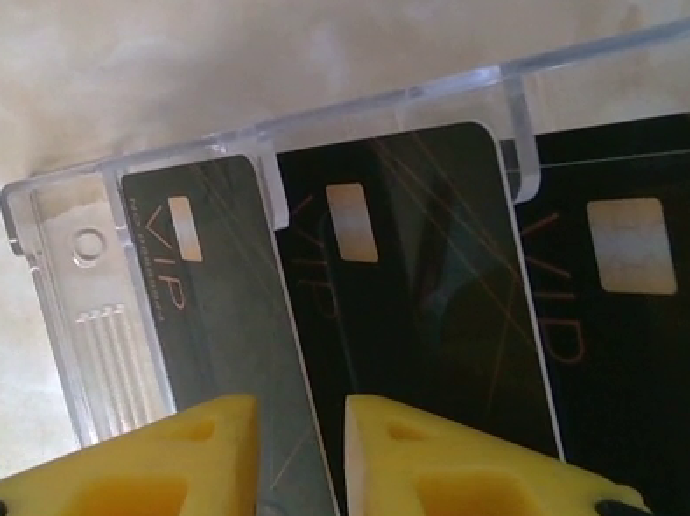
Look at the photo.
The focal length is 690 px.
Work out where to send the fingers, relative to themselves, to reach the black cards seen at column 414, row 284.
=> Right 1.4 centimeters; up 2.0 centimeters; forward 0.5 centimeters.
